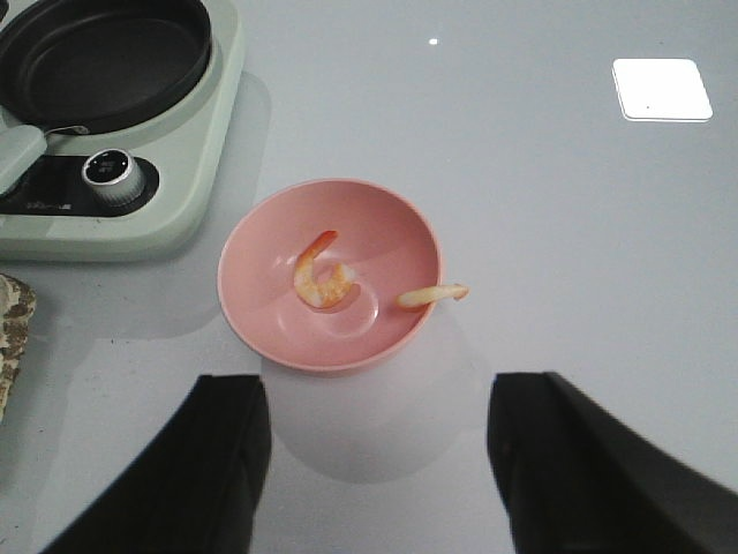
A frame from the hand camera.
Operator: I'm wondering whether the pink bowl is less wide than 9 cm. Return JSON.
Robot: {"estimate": false}
